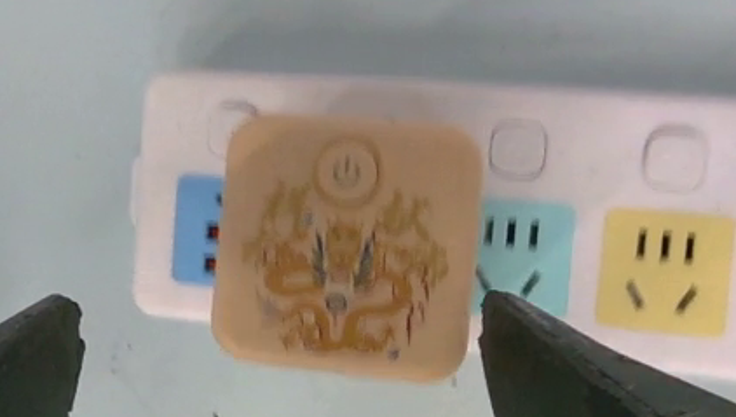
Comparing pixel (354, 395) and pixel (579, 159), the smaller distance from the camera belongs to pixel (579, 159).
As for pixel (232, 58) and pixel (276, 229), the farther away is pixel (232, 58).
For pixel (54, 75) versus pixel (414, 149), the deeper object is pixel (54, 75).
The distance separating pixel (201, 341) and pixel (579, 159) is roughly 13.9 centimeters.
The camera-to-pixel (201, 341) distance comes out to 26.0 centimeters.
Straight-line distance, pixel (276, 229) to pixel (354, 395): 10.9 centimeters.
